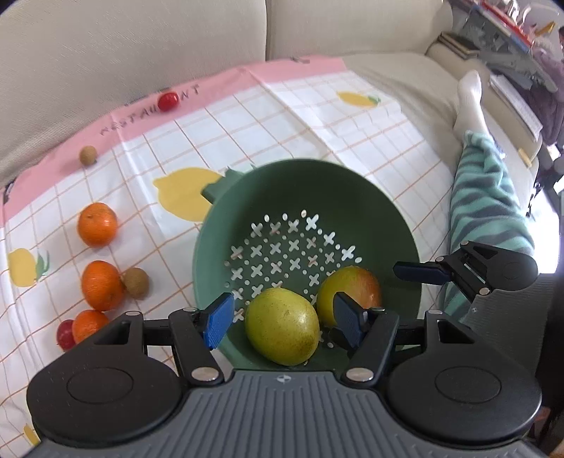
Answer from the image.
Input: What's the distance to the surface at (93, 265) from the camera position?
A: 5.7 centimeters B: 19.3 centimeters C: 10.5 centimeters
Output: B
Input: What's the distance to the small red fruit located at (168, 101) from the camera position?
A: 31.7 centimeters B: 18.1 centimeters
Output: A
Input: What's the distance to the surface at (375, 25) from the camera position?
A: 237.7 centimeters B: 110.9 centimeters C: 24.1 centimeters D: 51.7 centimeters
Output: D
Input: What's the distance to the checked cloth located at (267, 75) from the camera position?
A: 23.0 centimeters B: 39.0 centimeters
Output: B
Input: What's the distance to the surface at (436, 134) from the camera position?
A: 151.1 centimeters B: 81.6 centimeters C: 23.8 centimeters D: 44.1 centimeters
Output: D
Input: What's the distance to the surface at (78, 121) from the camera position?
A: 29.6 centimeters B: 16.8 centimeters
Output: A
